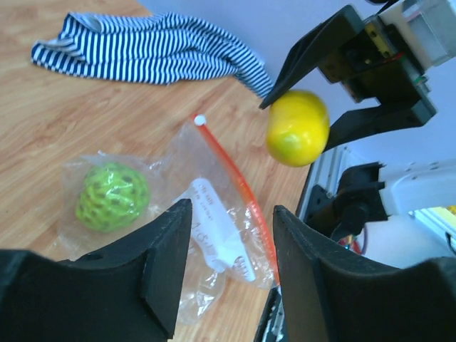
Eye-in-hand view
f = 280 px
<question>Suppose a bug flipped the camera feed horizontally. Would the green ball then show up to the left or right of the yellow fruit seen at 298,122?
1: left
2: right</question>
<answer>2</answer>
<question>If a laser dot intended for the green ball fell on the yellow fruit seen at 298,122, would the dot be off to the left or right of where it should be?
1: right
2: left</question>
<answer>1</answer>
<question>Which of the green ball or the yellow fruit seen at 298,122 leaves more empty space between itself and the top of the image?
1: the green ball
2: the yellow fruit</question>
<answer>1</answer>
